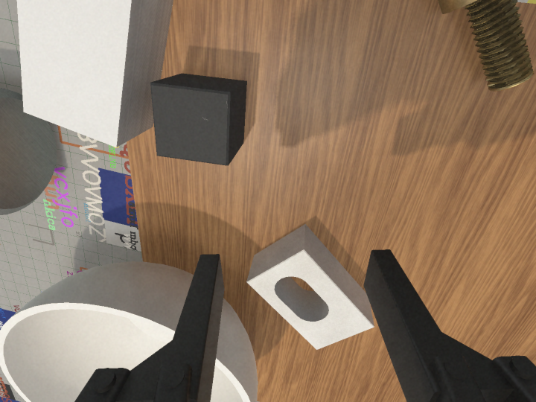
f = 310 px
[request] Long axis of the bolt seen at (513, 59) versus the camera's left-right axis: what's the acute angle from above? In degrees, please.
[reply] 59 degrees
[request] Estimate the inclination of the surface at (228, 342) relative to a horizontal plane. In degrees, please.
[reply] 84 degrees
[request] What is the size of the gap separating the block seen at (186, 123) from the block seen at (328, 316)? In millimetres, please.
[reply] 64 mm
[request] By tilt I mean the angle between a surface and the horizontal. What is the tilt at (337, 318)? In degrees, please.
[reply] 0 degrees
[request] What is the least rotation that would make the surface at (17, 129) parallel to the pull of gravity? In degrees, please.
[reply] 0 degrees
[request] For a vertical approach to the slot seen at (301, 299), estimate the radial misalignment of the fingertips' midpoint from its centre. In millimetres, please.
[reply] 72 mm
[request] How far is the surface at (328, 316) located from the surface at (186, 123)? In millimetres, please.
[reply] 142 mm
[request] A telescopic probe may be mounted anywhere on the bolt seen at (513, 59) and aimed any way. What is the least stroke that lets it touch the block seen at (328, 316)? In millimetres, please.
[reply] 113 mm
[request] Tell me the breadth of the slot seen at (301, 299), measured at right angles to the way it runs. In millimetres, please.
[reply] 22 mm
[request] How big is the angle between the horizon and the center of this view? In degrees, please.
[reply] 60 degrees
